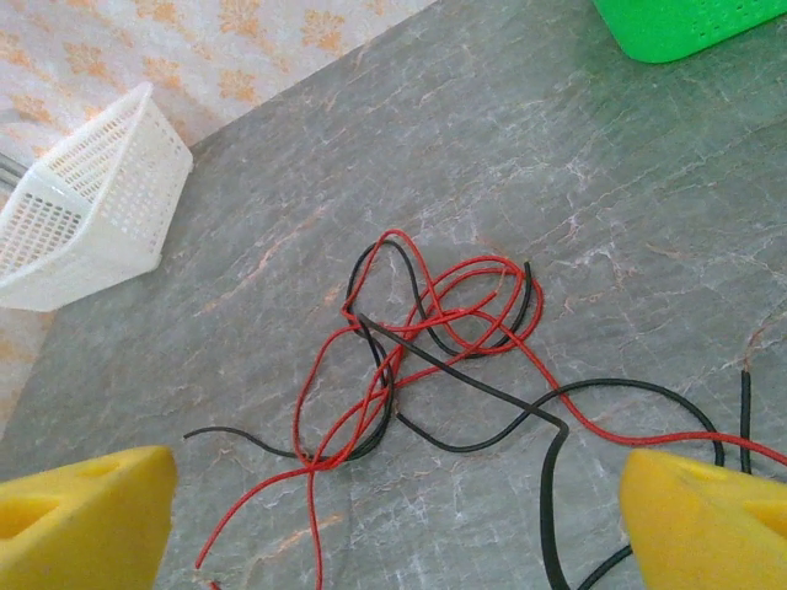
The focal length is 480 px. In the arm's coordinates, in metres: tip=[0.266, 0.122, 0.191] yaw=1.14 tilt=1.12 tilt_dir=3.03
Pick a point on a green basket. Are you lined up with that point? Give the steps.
Green basket: pixel (657, 31)
Where the gripper would land, going straight down: (614, 541)
Gap right in the picture ≈ 0.096 m
Gap up in the picture ≈ 0.264 m
Picture right, in the arm's axes = (cos(yaw), sin(yaw)) = (cos(1.14), sin(1.14)) = (0.418, 0.909)
Picture up, in the arm's axes = (-sin(yaw), cos(yaw)) = (-0.909, 0.418)
Move = gap right * picture right + gap up * picture up = 0.096 * (0.418, 0.909) + 0.264 * (-0.909, 0.418) = (-0.200, 0.198) m
New position = tip + move = (0.266, 0.122) + (-0.200, 0.198) = (0.066, 0.320) m
Length of the move = sqrt((-0.200)^2 + 0.198^2) = 0.281 m
Lined up (within 0.02 m)? 0.281 >= 0.02, so no
